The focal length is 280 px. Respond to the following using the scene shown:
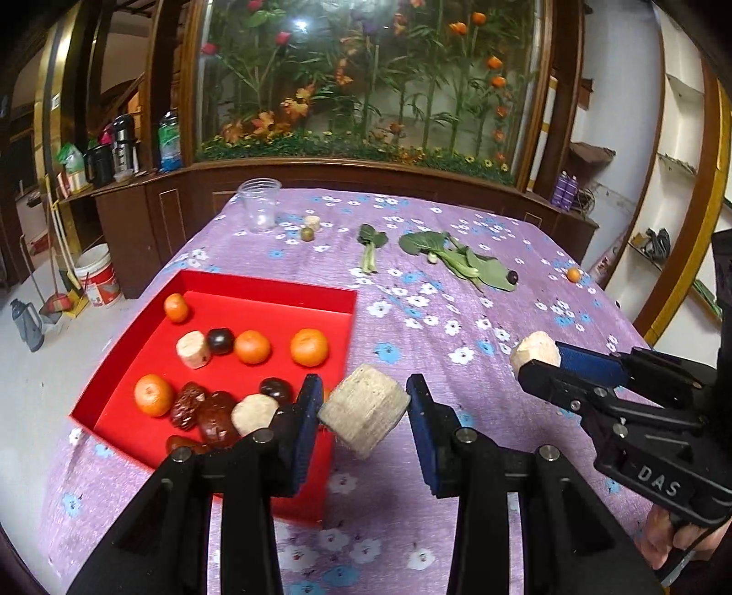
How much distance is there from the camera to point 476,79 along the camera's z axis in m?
1.010

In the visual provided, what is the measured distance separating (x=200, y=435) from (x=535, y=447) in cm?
29.8

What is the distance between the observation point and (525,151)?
1.205 m

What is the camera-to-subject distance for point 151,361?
229 mm

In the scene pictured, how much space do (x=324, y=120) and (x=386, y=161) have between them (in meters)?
0.372

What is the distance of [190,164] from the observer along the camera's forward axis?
3.611 ft

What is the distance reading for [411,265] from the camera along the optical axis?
427 millimetres

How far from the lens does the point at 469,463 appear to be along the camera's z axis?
6.7cm

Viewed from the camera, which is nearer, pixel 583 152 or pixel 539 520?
pixel 539 520

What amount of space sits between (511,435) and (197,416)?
0.895 ft

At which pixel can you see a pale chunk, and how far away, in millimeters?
(363, 414), 98 millimeters

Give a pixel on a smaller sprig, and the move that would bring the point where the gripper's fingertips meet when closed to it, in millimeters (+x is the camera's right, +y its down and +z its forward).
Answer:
(370, 247), offset (10, -135, 325)

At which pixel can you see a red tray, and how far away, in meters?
(274, 286), 0.312 meters

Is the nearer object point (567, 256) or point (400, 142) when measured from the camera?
point (567, 256)

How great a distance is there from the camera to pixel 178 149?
1.017m

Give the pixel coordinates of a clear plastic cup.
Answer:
(260,203)

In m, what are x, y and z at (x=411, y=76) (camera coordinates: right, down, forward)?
(0.224, -1.127, 1.010)

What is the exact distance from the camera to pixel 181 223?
48.73 inches

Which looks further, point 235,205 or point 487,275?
point 235,205

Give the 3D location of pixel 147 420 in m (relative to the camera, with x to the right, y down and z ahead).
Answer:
(-0.194, 0.100, 0.180)

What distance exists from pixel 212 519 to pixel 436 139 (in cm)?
157.7
